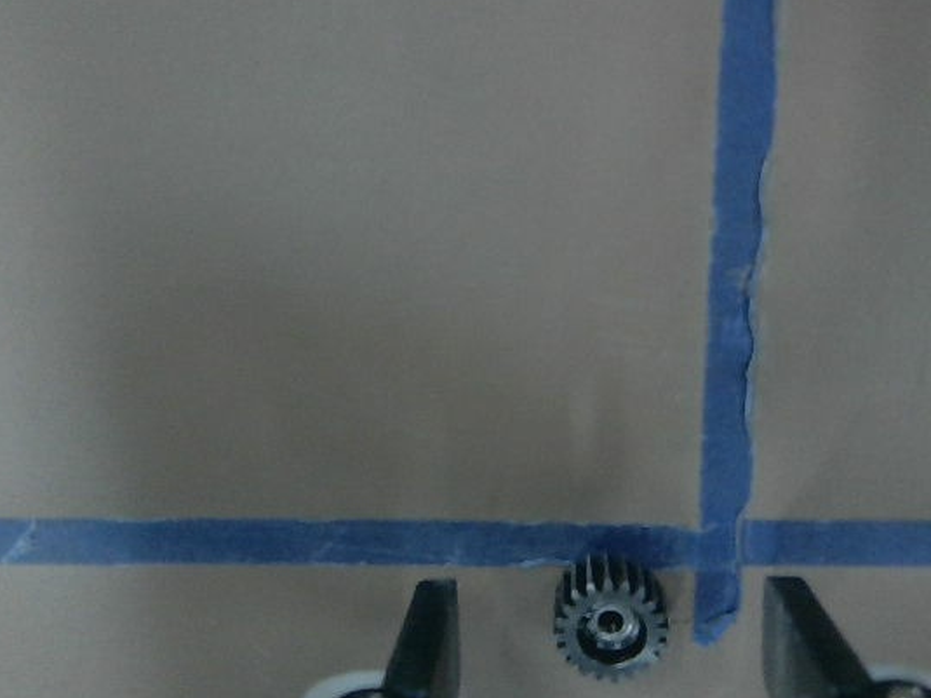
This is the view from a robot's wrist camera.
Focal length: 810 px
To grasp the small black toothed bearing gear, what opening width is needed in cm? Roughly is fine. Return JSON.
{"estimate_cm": 2}
